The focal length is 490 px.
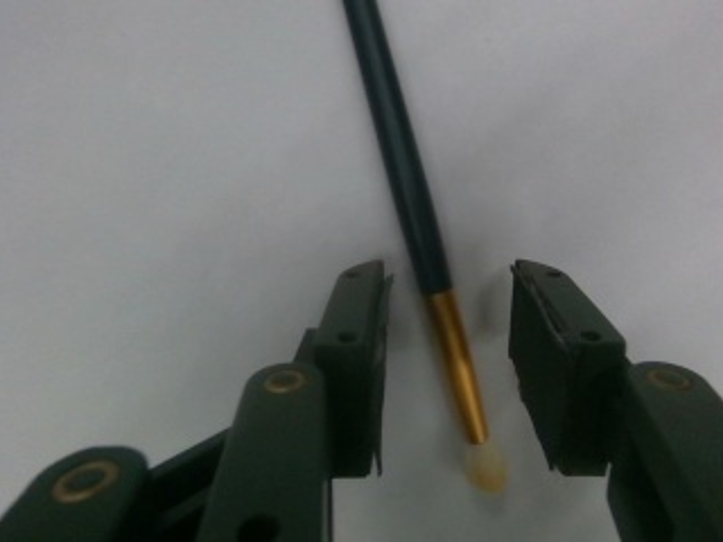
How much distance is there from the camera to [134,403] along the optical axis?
114mm

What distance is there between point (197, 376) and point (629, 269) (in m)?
0.105

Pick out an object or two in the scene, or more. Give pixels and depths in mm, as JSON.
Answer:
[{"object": "small brush", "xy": [421, 238], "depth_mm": 106}]

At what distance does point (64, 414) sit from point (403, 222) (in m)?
0.086

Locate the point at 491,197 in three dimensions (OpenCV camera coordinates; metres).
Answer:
(0.030, -0.017, 0.110)

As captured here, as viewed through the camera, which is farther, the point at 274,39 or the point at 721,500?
the point at 274,39

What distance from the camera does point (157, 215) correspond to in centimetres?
10.8

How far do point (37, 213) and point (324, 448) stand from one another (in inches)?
3.40

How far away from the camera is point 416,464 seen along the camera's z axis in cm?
11.9

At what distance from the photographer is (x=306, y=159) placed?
107mm

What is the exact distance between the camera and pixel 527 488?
0.122 meters

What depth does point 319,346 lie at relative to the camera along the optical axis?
0.071 meters

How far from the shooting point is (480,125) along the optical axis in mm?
108

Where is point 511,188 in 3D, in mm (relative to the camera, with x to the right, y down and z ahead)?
(35, -19, 110)

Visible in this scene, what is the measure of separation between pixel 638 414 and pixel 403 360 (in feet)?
0.200

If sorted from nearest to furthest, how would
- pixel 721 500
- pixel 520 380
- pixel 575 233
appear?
pixel 721 500, pixel 520 380, pixel 575 233

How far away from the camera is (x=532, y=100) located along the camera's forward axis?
107mm

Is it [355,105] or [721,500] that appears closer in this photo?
[721,500]
